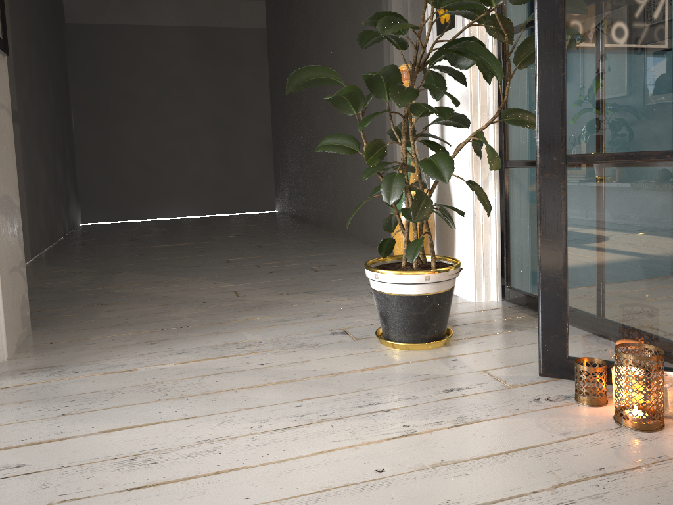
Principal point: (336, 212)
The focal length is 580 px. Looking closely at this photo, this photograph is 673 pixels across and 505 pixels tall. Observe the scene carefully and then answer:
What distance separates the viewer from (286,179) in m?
7.69

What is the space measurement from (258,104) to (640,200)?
7200 mm

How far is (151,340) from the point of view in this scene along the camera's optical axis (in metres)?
2.33

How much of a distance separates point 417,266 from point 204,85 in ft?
21.8

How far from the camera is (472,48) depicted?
1.96 meters

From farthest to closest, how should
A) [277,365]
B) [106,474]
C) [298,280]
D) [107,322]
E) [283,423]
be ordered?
1. [298,280]
2. [107,322]
3. [277,365]
4. [283,423]
5. [106,474]

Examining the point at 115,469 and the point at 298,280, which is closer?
the point at 115,469

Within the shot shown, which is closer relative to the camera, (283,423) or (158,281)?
(283,423)

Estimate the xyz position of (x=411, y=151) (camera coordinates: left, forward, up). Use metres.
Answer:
(-0.35, 2.76, 0.29)

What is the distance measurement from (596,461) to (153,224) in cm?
661

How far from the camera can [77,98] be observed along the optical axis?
25.1 ft

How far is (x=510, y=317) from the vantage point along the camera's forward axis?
2445 mm

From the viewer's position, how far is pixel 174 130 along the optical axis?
8039mm

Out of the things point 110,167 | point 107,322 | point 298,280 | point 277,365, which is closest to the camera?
point 277,365

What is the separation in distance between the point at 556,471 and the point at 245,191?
741 cm

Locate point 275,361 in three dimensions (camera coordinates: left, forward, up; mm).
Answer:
(214, 2024, -517)

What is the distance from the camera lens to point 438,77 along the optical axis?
7.27 feet

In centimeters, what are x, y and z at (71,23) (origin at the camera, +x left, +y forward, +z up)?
(344, 757, 246)

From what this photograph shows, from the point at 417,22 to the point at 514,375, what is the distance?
9.13 ft

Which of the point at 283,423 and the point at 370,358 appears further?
the point at 370,358

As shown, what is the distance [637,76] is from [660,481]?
1.00 metres

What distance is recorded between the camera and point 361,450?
137 cm

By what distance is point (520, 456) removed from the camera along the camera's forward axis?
132cm
